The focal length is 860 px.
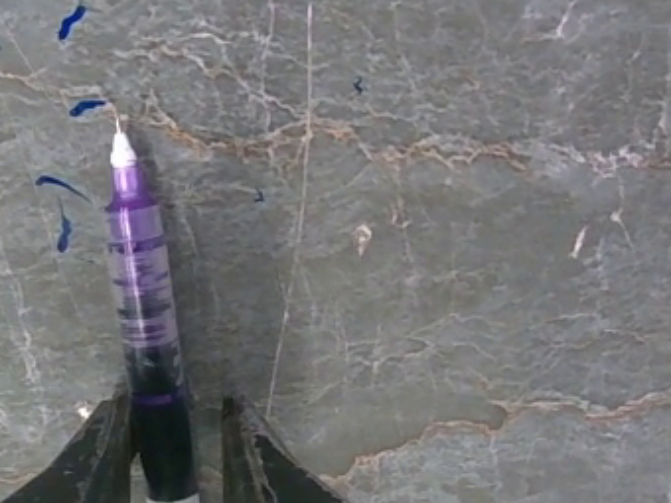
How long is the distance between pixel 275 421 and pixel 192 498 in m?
0.021

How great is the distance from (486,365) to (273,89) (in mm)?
63

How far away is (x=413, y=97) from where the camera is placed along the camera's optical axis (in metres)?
0.151

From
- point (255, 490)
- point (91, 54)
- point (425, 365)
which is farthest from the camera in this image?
point (425, 365)

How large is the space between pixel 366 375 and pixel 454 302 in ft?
0.067

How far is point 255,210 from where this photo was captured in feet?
0.483

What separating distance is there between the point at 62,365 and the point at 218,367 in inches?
1.09

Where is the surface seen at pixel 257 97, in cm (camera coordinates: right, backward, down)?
(-1.3, -14.4, -2.5)

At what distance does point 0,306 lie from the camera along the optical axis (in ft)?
0.457

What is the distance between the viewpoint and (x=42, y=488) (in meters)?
0.094

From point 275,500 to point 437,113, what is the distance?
0.080 m

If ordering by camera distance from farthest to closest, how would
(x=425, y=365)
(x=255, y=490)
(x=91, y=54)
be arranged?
(x=425, y=365) > (x=91, y=54) > (x=255, y=490)

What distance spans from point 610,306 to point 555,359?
0.54 inches

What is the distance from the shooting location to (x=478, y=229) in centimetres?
15.7

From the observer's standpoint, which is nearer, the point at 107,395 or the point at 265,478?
the point at 265,478

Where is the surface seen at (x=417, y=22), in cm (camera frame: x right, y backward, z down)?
(1.3, -14.9, -3.7)

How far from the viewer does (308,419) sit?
0.156 meters

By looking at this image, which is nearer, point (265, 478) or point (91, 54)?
point (265, 478)

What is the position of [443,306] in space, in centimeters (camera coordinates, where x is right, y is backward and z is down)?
(1.9, -15.8, 1.0)

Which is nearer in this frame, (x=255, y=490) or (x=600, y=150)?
(x=255, y=490)

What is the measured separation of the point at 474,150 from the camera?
15.5cm

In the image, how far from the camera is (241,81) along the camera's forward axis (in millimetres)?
143

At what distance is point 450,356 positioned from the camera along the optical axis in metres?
0.160
